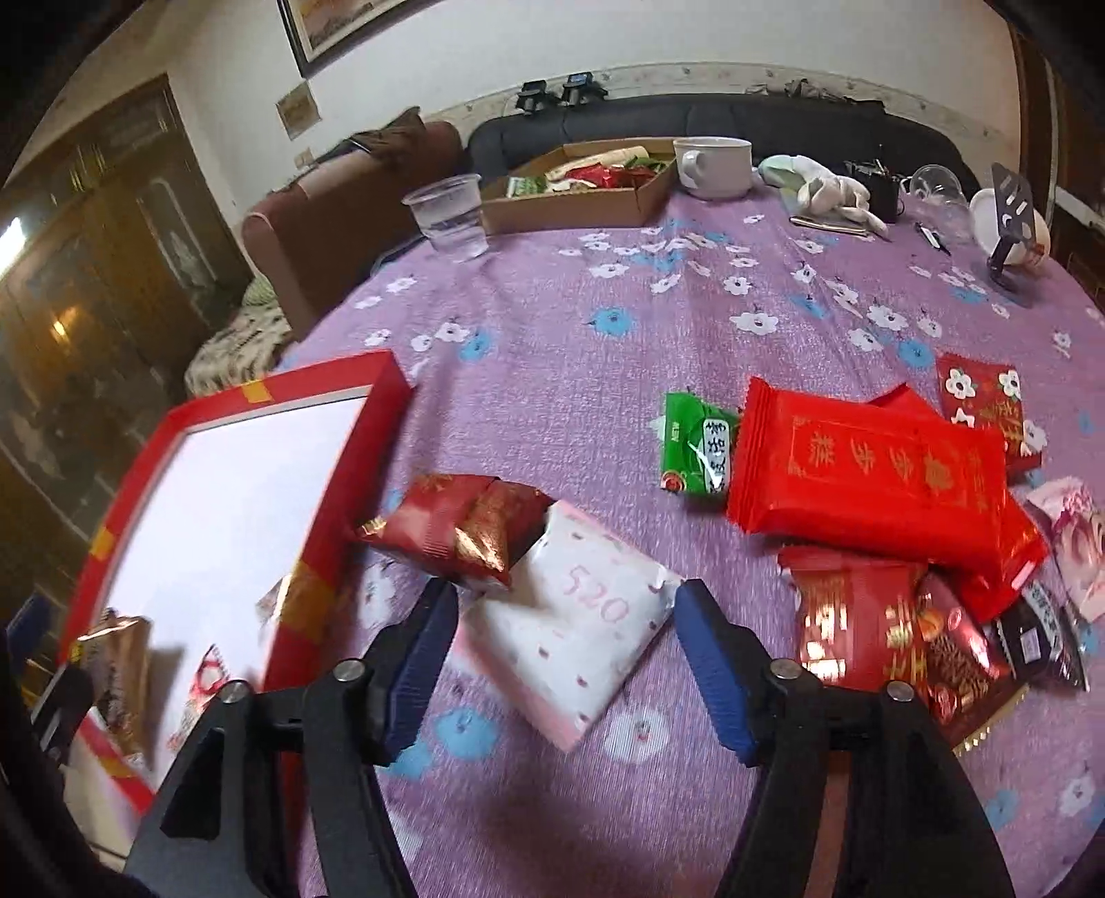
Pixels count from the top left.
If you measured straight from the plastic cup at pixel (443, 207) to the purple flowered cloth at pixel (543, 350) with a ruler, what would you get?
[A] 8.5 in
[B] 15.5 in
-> [A]
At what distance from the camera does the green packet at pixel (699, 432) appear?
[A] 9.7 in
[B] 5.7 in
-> [B]
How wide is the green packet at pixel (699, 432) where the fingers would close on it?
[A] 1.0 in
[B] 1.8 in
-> [A]
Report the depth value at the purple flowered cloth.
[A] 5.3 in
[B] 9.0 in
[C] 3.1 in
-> [B]
